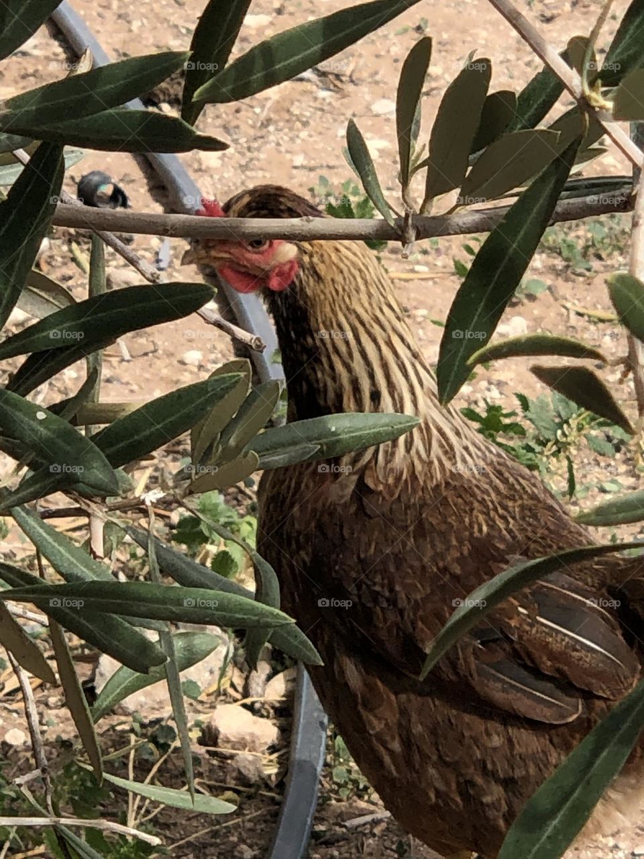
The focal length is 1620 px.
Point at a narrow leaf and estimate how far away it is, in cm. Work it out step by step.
Location: (498, 274)
Edges: (439, 392), (573, 143)
Apparent span = sqrt((573 - 439)^2 + (392 - 143)^2) = 283 px
Physical span: about 7.9 cm
Distance = focal length * physical span / apparent span = 1620 * 7.9 / 283 = 45.2 cm
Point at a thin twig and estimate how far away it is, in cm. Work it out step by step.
Location: (323, 225)
Edges: (61, 225), (632, 204)
Apparent span = sqrt((632 - 61)^2 + (225 - 204)^2) = 571 px
Physical span: about 17.1 cm
Distance = focal length * physical span / apparent span = 1620 * 17.1 / 571 = 48.5 cm
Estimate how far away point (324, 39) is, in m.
0.47
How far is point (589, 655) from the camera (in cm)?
69.3
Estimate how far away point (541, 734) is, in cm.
70.2
